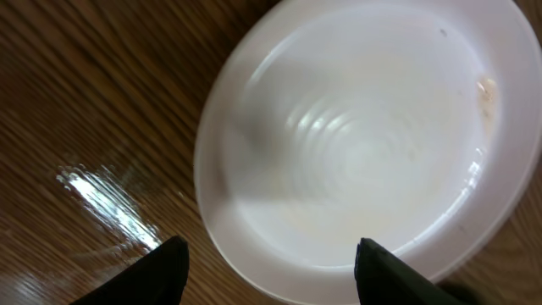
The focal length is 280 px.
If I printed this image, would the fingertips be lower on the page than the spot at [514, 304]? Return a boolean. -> False
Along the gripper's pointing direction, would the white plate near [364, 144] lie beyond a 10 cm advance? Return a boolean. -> False
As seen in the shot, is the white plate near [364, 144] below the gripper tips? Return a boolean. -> False
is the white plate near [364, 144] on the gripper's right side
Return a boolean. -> True
